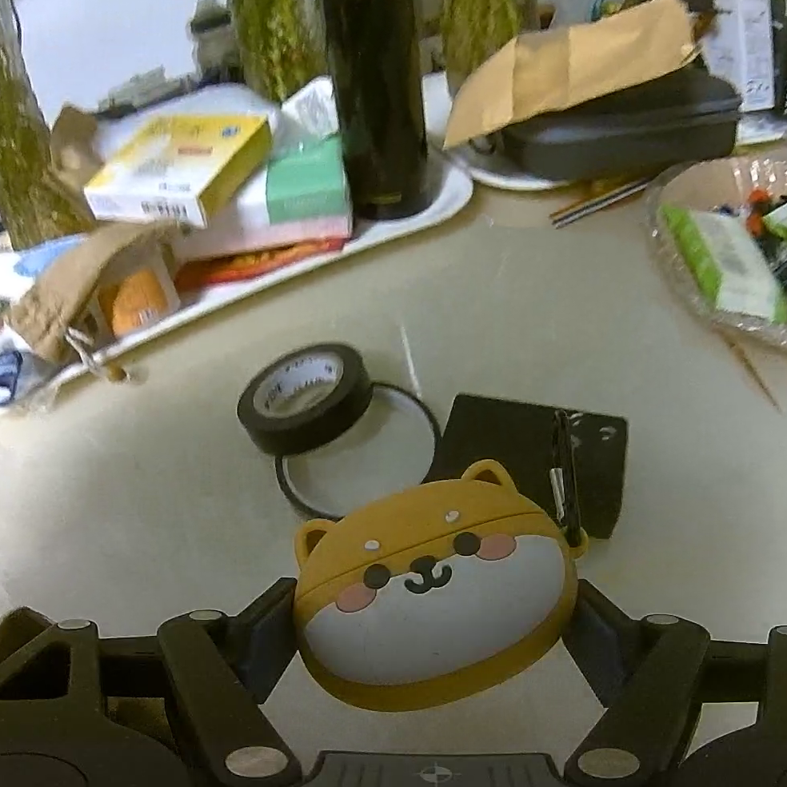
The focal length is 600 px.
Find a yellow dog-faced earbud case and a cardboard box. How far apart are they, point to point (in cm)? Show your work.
Yellow dog-faced earbud case: pixel (444, 586), depth ≈ 11.0 cm
Cardboard box: pixel (182, 168), depth ≈ 35.1 cm
Difference in the image plane ≈ 27.8 cm
Depth difference = 35.1 - 11.0 = 24.1 cm
Total distance = √(difference in the image plane² + depth difference²) = √(27.8² + 24.1²) = 36.8 cm
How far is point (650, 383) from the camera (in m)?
0.326
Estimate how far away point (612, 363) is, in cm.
33.8
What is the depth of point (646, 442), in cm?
30.2
